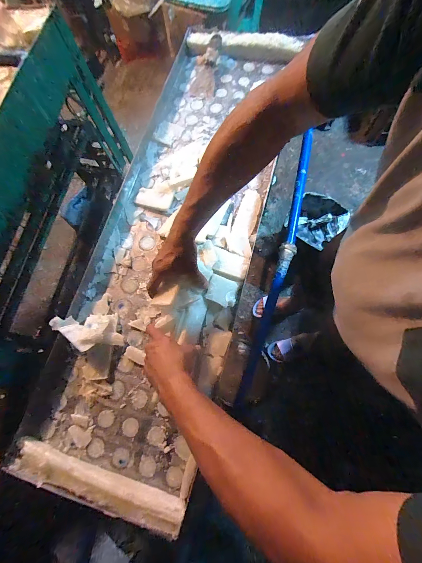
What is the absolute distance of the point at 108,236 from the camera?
63.0 cm

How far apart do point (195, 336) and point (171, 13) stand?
1.582m

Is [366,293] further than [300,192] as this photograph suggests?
No

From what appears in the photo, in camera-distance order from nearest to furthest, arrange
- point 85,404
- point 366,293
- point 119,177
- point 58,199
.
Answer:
point 366,293
point 85,404
point 58,199
point 119,177

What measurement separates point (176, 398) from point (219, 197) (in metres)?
0.333

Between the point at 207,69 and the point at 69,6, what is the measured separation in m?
1.777

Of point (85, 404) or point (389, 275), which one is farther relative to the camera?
point (85, 404)

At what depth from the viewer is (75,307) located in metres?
0.560

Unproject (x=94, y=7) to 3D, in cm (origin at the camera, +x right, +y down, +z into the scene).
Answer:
(-81.2, -190.8, 174.5)

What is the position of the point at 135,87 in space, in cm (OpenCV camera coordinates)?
(-59.7, -152.8, 196.8)

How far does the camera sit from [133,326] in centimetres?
55.9

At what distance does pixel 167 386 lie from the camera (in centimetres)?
36.8

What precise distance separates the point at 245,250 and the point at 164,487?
50.7 centimetres

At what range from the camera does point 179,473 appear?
0.473 m

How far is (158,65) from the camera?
1.977 m

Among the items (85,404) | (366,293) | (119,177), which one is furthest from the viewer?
(119,177)

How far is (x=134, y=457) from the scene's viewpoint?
1.599 ft

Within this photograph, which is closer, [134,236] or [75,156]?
[134,236]

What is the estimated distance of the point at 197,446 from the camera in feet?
1.008

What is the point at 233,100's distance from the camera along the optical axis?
74.2 cm

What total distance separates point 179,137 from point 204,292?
1.579ft

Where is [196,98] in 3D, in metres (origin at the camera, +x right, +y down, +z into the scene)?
(-0.045, -0.549, 0.751)

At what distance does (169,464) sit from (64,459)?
201mm
